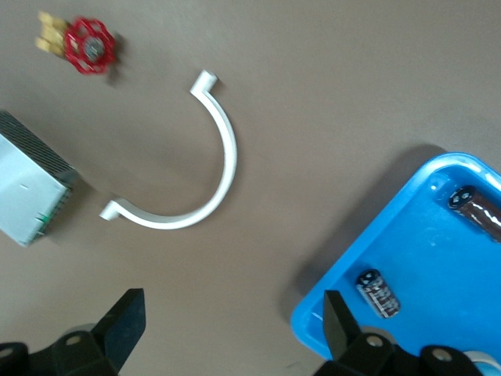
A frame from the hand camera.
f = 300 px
Q1. Which is closer to the robot gripper's fingertips: the white curved bracket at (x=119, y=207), or the perforated metal box at (x=37, y=179)?
A: the perforated metal box
B: the white curved bracket
A1. B

Q2. Quick question: the brown capacitor at (x=466, y=201) or the electrolytic capacitor at (x=373, y=287), which is farther from the gripper's fingertips?
A: the electrolytic capacitor
B: the brown capacitor
A2. B

